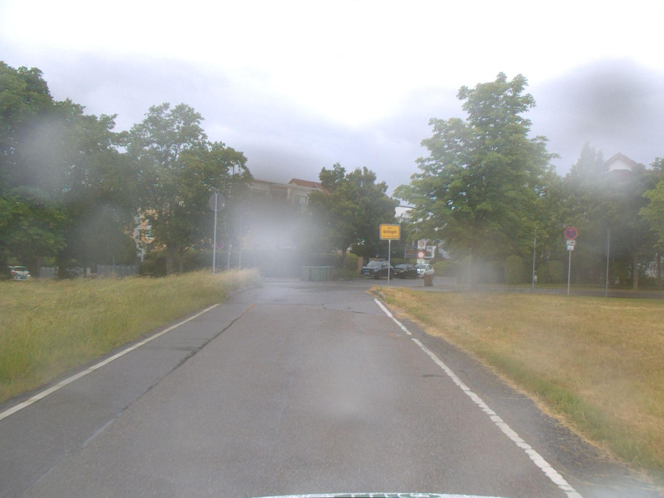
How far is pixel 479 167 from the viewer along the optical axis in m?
31.2

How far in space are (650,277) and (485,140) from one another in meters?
22.6

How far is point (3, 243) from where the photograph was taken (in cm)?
3311

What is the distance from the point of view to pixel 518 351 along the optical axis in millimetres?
9927

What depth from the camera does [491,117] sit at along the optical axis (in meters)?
31.4

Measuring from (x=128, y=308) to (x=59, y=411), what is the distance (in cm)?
719

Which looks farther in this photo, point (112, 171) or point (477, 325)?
point (112, 171)

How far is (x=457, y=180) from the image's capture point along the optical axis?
29.1 m

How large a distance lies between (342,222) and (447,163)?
21671 mm

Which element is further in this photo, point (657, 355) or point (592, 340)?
point (592, 340)

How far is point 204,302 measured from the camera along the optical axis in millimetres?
18332

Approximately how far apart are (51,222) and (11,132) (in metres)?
5.36

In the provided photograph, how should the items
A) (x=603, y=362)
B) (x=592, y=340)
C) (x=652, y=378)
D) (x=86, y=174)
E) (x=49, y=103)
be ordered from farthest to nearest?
(x=86, y=174) → (x=49, y=103) → (x=592, y=340) → (x=603, y=362) → (x=652, y=378)

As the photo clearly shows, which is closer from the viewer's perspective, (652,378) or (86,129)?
(652,378)

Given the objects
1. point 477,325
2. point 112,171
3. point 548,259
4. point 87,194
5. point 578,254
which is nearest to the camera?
point 477,325

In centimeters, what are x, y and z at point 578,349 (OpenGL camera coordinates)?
(391, -152, -1052)

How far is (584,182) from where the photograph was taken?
4532 centimetres

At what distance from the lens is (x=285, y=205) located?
6359 centimetres

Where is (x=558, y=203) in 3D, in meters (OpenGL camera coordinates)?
(16.19, 3.06, -47.42)

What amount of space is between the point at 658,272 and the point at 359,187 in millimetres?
25075

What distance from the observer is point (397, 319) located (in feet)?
49.2

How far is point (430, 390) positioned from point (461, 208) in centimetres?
2312

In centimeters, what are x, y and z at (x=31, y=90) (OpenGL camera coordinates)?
(-1517, 764, -3424)
